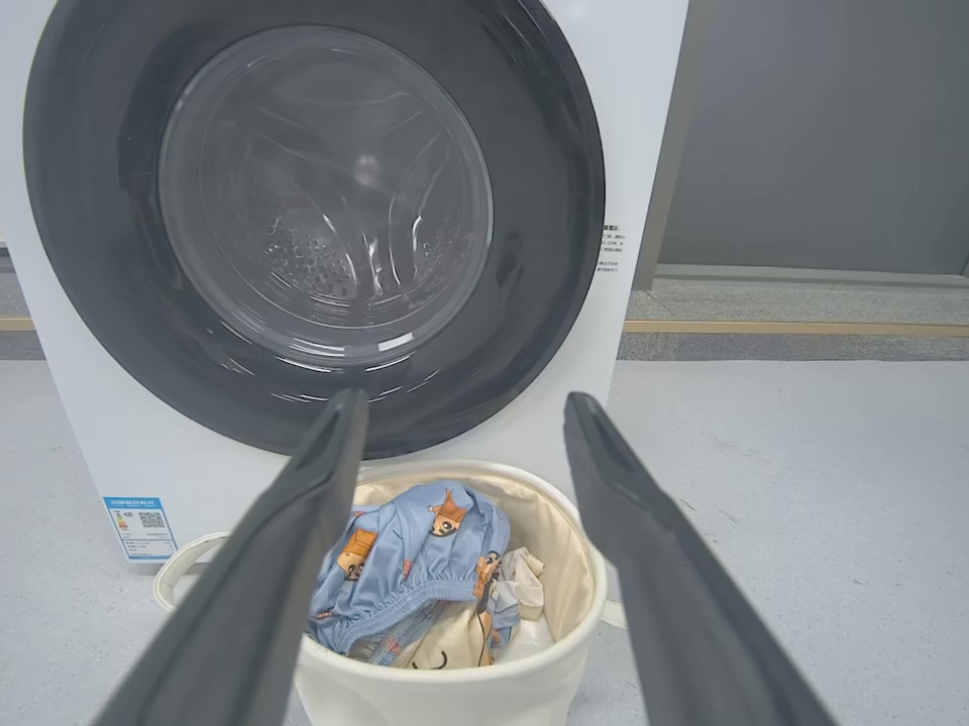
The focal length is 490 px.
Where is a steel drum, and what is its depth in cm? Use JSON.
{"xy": [313, 253], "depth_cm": 50.6}
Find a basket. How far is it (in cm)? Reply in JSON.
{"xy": [564, 596], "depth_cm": 48.9}
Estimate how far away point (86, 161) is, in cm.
39.5
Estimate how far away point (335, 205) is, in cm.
48.6
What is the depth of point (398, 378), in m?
0.53
